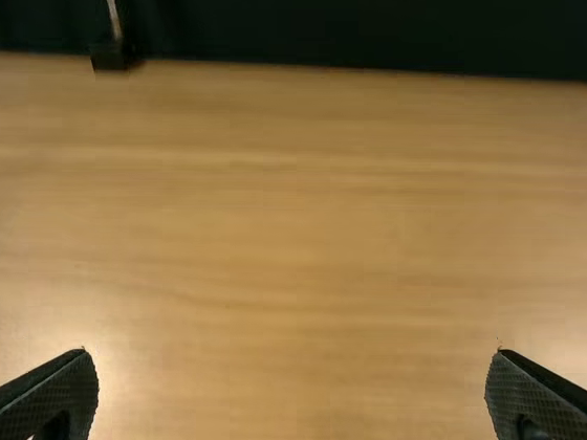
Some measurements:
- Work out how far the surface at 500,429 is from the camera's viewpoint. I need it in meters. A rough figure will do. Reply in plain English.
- About 0.09 metres.
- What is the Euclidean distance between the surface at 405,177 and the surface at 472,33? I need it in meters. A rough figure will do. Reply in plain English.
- Around 0.32 metres, point to point.
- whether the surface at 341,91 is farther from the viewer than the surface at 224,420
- Yes
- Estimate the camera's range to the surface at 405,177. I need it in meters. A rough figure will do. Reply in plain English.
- Looks like 0.40 metres.
